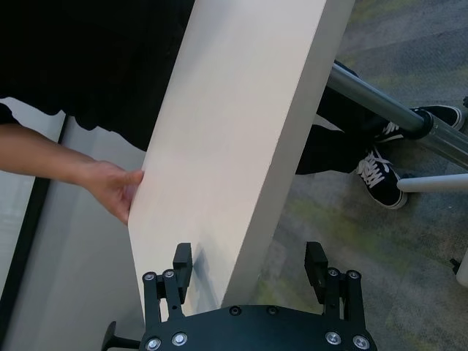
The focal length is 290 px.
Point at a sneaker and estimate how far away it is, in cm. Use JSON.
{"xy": [381, 179], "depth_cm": 89.4}
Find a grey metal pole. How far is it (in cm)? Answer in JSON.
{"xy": [442, 139], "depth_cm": 45.8}
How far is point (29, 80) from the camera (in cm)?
48.3
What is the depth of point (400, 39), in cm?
104.4
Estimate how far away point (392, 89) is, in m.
1.021
